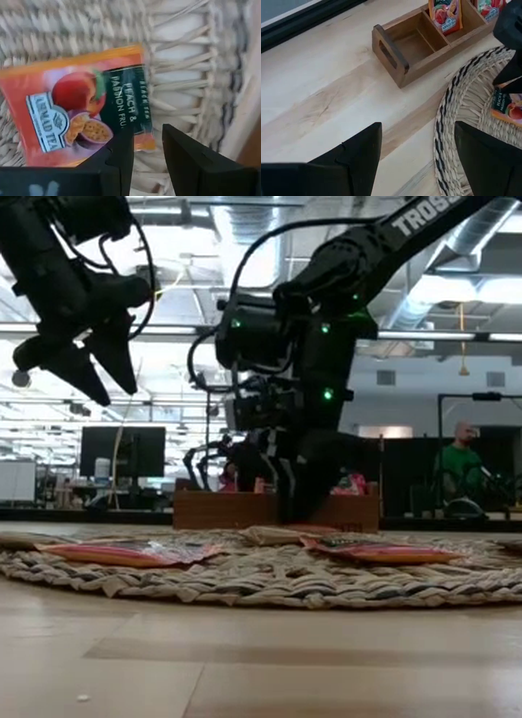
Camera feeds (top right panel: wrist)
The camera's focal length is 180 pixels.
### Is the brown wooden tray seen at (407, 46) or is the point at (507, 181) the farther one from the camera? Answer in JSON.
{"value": "brown wooden tray seen at (407, 46)"}

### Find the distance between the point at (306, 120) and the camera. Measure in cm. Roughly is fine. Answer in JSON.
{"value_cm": 24}

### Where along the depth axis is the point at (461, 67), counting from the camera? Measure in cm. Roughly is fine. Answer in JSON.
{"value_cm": 28}

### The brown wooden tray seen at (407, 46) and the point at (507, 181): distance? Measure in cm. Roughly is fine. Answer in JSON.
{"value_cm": 25}

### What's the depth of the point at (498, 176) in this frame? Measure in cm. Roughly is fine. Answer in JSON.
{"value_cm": 6}

